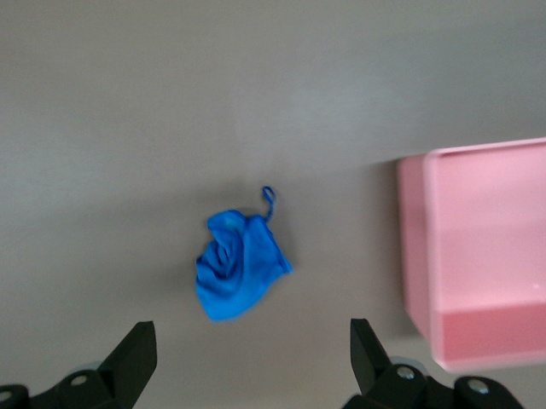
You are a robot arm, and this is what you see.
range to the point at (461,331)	40.9 cm
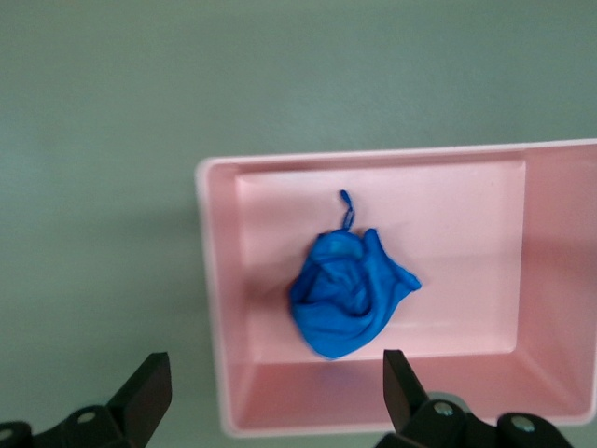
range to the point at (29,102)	36.2 cm
